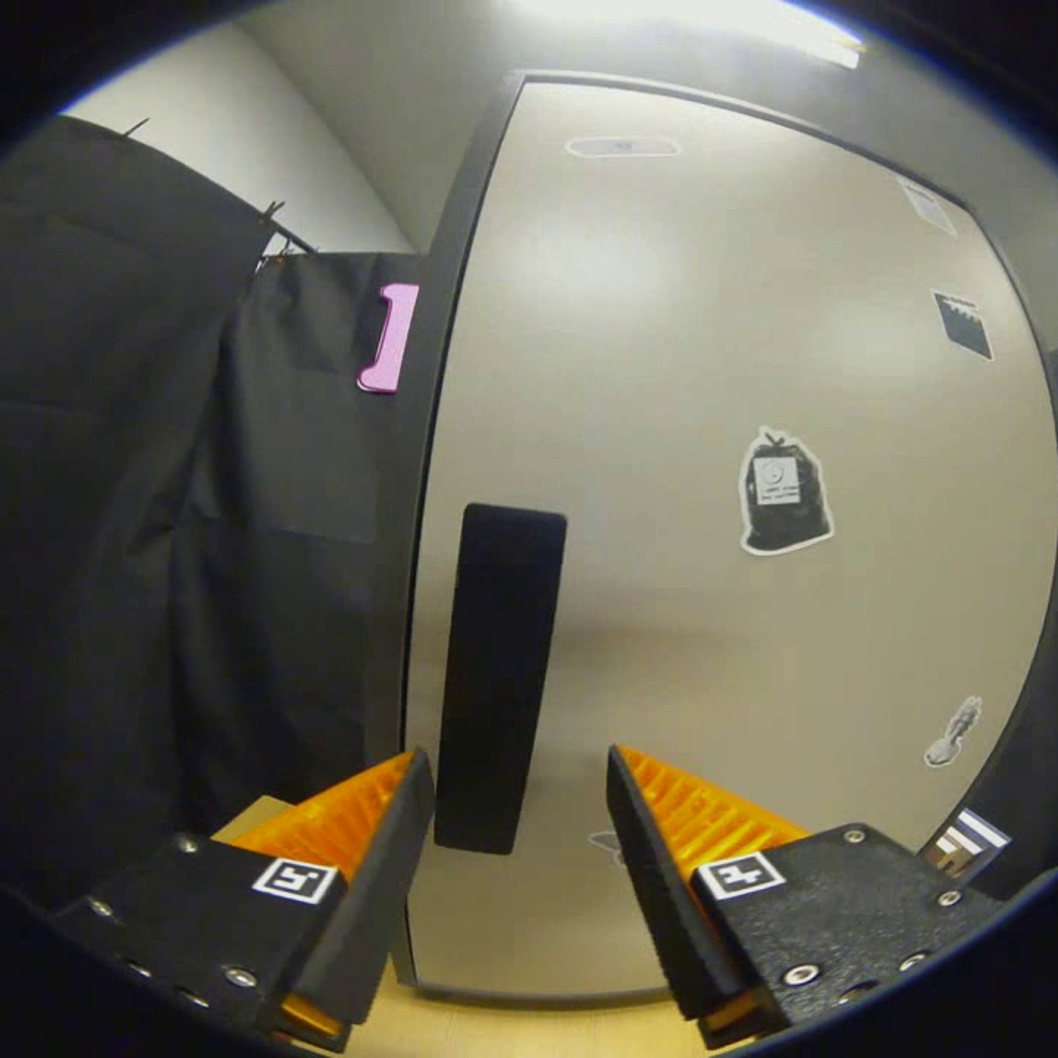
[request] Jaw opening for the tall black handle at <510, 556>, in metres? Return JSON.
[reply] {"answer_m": 0.031}
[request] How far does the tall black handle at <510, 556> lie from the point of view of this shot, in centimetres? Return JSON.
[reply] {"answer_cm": 14.6}
